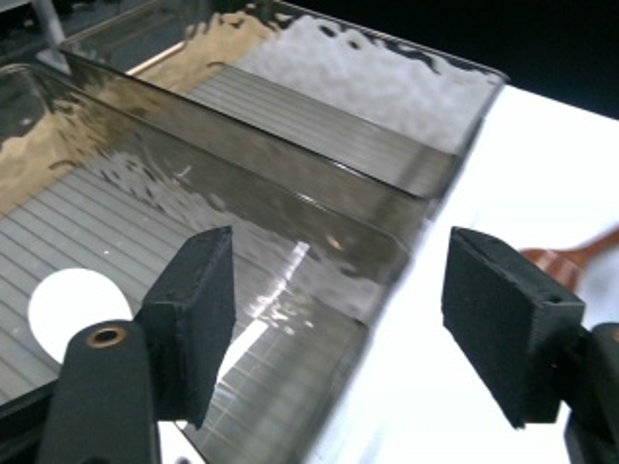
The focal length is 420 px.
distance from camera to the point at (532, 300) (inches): 3
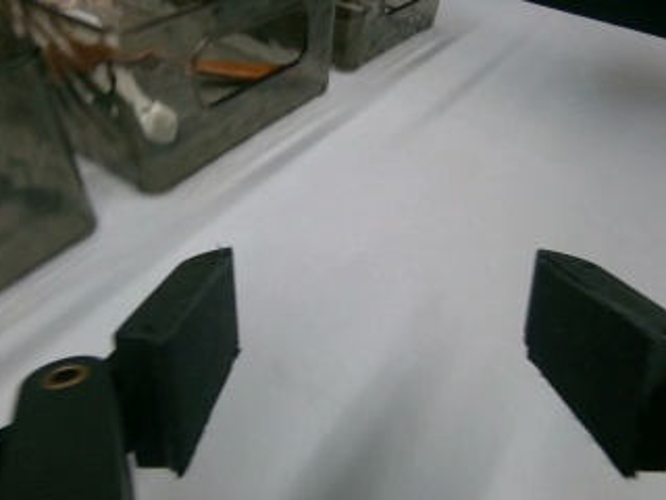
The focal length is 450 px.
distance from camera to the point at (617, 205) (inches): 10
